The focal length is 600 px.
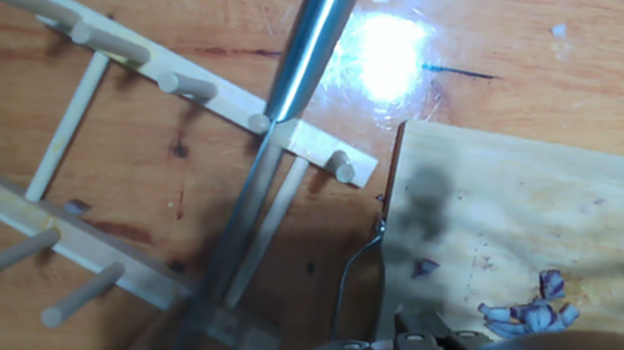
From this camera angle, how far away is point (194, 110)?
1.209 ft

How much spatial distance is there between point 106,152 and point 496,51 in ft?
0.802

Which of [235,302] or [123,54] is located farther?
[235,302]

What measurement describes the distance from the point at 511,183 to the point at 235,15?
0.191 meters

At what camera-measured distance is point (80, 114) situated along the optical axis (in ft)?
1.186

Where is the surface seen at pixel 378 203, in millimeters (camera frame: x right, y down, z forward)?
(41, 18, 373)

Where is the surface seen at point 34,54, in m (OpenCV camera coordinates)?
(-0.166, -0.072, 0.366)

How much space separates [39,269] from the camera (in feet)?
1.234

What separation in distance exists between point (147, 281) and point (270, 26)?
0.169 m

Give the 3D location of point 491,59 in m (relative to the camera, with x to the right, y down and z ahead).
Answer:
(0.108, -0.070, 0.366)

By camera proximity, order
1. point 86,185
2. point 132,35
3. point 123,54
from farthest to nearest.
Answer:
point 86,185 > point 132,35 > point 123,54

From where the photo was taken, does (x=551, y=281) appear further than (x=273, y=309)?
No

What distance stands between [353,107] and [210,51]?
0.093 m

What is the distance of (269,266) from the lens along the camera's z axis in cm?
37.6

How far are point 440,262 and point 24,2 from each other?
0.839 feet

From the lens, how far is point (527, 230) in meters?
0.355

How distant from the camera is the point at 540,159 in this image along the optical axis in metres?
0.353

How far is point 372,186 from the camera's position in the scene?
372mm

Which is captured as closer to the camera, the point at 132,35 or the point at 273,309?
the point at 132,35

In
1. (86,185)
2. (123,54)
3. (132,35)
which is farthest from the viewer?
(86,185)

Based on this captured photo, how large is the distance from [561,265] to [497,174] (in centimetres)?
6.6

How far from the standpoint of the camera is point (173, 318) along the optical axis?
364 mm

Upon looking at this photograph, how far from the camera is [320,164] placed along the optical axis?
0.353 metres
